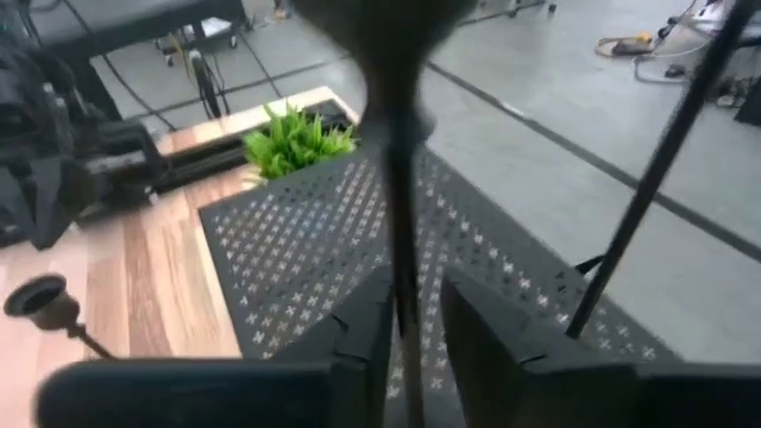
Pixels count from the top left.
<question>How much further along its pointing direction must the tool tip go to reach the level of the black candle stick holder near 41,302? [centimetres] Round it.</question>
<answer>Approximately 11 centimetres.</answer>
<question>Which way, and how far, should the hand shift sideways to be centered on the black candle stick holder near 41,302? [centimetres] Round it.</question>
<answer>22 centimetres to the left.</answer>
